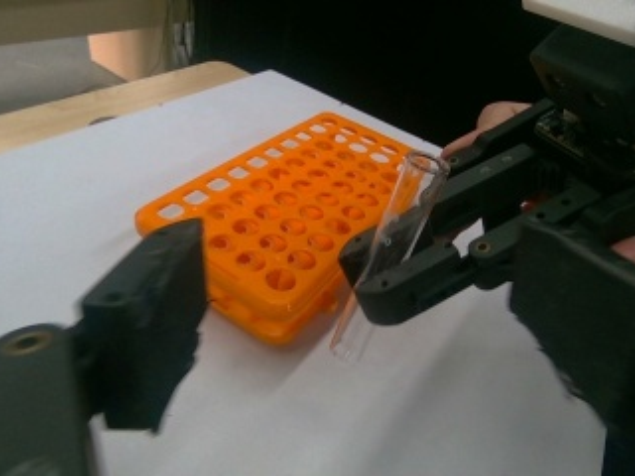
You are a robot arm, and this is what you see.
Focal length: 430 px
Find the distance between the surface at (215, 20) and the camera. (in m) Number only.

1.332

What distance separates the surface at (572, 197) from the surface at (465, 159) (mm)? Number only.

50

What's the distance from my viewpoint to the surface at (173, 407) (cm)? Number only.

23.1

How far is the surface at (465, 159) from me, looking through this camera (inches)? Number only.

7.5

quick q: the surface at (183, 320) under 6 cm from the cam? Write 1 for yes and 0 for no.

0

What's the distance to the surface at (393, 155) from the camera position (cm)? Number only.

39.1

